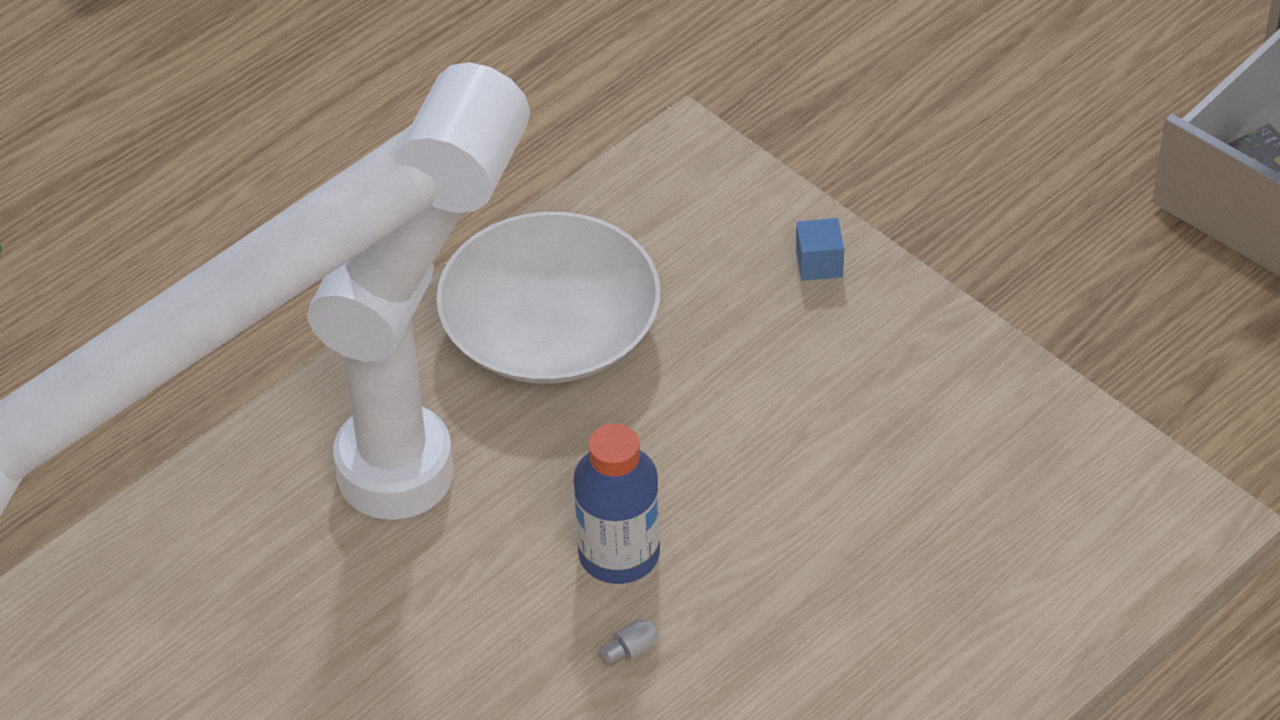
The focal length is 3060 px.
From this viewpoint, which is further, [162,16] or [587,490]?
[162,16]

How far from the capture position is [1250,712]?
285.5 cm

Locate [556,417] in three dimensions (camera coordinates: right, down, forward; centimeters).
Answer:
(-5.4, 3.7, 197.2)

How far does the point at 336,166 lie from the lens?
3342 mm

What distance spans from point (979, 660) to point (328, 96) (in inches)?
68.16

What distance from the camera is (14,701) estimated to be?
183.9 centimetres

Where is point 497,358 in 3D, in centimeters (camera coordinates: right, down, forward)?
(-9.3, -0.1, 199.5)

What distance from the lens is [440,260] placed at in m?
3.248

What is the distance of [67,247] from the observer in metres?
3.273

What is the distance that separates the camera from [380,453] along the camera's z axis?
74.48 inches

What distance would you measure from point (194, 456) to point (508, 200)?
137.2 centimetres

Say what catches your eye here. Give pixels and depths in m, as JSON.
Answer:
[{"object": "plug", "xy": [629, 642], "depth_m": 1.834}, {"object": "cube", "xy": [819, 249], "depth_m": 2.024}]

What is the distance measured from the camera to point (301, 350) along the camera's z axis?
3171mm

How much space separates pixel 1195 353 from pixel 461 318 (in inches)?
52.24

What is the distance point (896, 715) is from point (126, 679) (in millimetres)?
464

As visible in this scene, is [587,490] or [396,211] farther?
[587,490]

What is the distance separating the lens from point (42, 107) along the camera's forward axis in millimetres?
3412

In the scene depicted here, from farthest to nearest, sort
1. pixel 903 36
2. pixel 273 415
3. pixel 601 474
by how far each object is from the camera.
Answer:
pixel 903 36
pixel 273 415
pixel 601 474
